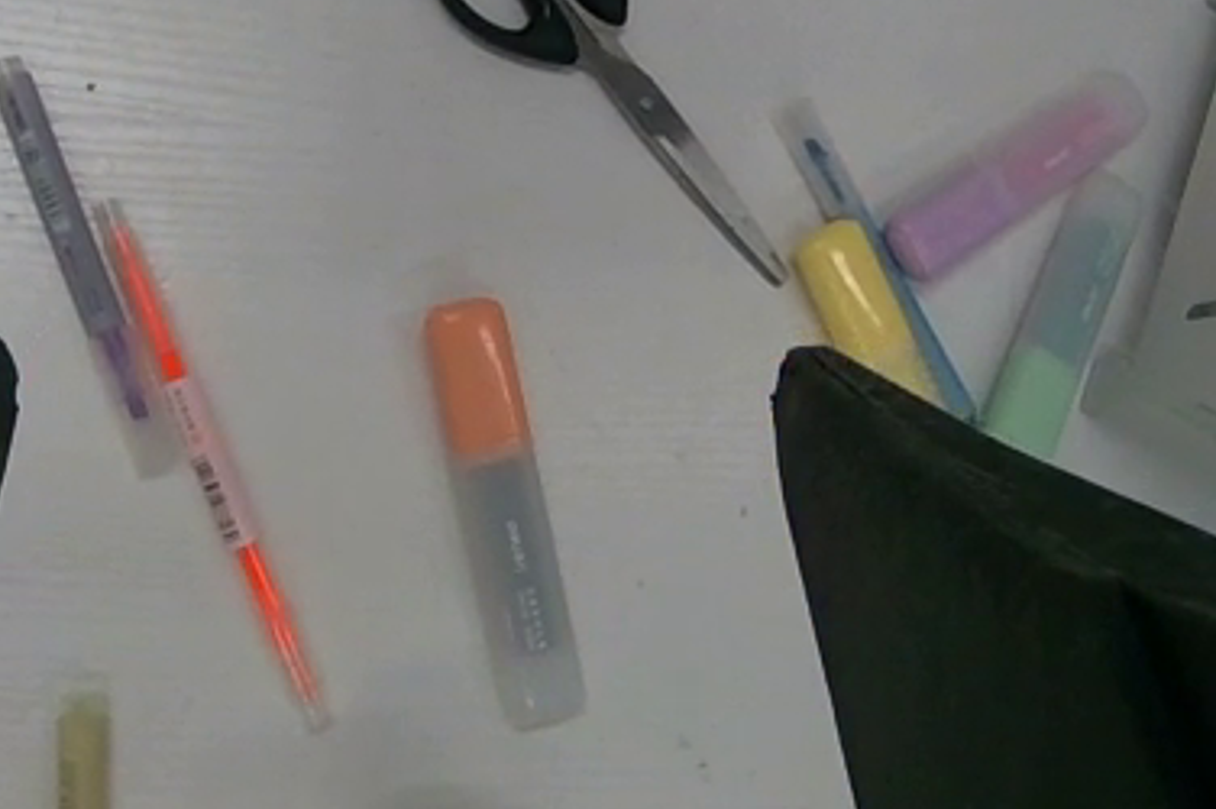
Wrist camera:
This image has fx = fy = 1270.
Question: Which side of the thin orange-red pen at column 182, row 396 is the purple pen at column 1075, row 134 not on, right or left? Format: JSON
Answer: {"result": "left"}

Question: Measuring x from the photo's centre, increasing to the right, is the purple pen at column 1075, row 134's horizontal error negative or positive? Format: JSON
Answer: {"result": "positive"}

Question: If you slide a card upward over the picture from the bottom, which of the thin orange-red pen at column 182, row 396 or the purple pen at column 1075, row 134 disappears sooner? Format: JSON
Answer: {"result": "the thin orange-red pen"}

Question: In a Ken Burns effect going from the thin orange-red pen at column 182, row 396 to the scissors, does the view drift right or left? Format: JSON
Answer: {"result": "right"}

